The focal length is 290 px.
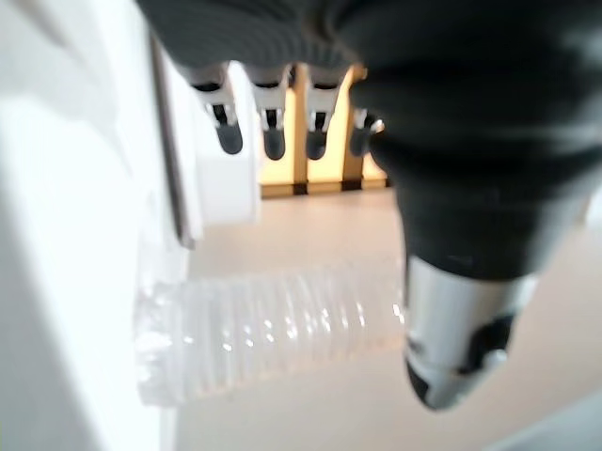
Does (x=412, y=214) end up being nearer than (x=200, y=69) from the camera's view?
Yes

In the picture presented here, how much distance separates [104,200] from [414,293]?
123mm

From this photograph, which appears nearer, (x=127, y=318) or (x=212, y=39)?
(x=212, y=39)

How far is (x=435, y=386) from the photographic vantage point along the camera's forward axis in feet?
0.285

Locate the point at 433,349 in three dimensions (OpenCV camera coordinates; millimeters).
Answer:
(35, 30, 82)

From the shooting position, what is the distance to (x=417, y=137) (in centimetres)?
5.7

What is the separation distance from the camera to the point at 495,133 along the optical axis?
4.9 centimetres

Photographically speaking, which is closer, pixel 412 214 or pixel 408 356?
pixel 412 214

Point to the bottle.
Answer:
[281, 323]

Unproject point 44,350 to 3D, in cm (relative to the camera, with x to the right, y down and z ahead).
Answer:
(-6.6, 2.7, 7.3)

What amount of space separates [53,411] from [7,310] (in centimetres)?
3.4

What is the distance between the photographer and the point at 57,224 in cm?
8.2

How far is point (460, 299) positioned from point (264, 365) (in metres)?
0.115

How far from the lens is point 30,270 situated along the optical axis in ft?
0.227

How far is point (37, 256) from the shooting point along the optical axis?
7.2cm

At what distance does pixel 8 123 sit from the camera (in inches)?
2.43

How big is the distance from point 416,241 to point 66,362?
0.333 ft

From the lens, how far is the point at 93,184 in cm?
10.9
